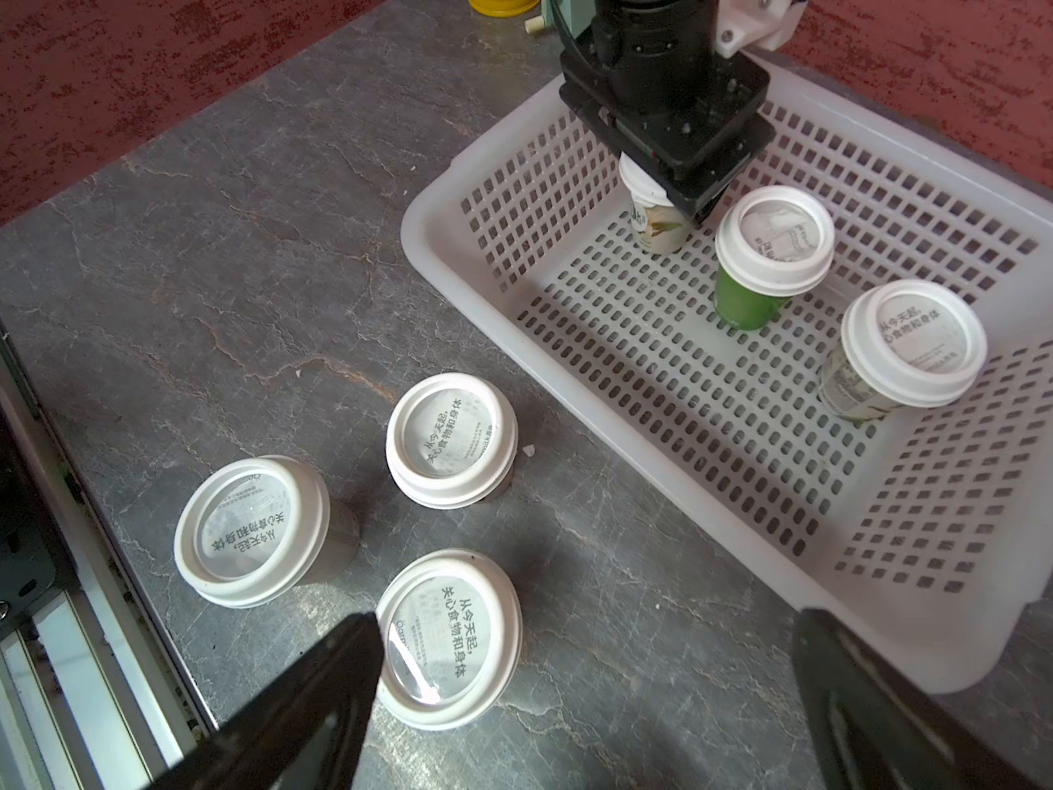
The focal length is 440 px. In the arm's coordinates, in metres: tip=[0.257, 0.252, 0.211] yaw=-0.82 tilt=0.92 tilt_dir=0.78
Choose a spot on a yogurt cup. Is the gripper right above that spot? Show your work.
Yogurt cup: at (656, 229)
Where the gripper would land: (593, 628)
Offset right in the image ≈ 0.050 m
Offset up in the image ≈ 0.254 m
Image right, in the arm's axes = (cos(yaw), sin(yaw)) = (cos(-0.82), sin(-0.82)) = (0.682, -0.731)
Image up, in the arm's axes = (-sin(yaw), cos(yaw)) = (0.731, 0.682)
Move = offset right × image right + offset up × image up = 0.050 × (0.682, -0.731) + 0.254 × (0.731, 0.682) = (0.220, 0.137) m
Goal = tip + move = (0.257, 0.252) + (0.220, 0.137) = (0.477, 0.389) m
Distance to move = √(0.220² + 0.137²) = 0.259 m
Lined up (within 0.02 m)? 0.259 ≥ 0.02, so no
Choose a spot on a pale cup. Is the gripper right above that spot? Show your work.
Pale cup: at (913, 343)
Where the gripper would land: (593, 628)
Offset right in the image ≈ 0.188 m
Offset up in the image ≈ 0.140 m
Image right, in the arm's axes = (cos(yaw), sin(yaw)) = (cos(-0.82), sin(-0.82)) = (0.682, -0.731)
Image up, in the arm's axes = (-sin(yaw), cos(yaw)) = (0.731, 0.682)
Move = offset right × image right + offset up × image up = 0.188 × (0.682, -0.731) + 0.140 × (0.731, 0.682) = (0.231, -0.042) m
Goal = tip + move = (0.257, 0.252) + (0.231, -0.042) = (0.488, 0.210) m
Distance to move = √(0.231² + (-0.042)²) = 0.235 m
Lined up (within 0.02 m)? 0.235 ≥ 0.02, so no
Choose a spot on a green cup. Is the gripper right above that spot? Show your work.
Green cup: at (772, 239)
Where the gripper would land: (593, 628)
Offset right in the image ≈ 0.117 m
Offset up in the image ≈ 0.211 m
Image right, in the arm's axes = (cos(yaw), sin(yaw)) = (cos(-0.82), sin(-0.82)) = (0.682, -0.731)
Image up, in the arm's axes = (-sin(yaw), cos(yaw)) = (0.731, 0.682)
Move = offset right × image right + offset up × image up = 0.117 × (0.682, -0.731) + 0.211 × (0.731, 0.682) = (0.234, 0.058) m
Goal = tip + move = (0.257, 0.252) + (0.234, 0.058) = (0.491, 0.310) m
Distance to move = √(0.234² + 0.058²) = 0.241 m
Lined up (within 0.02 m)? 0.241 ≥ 0.02, so no
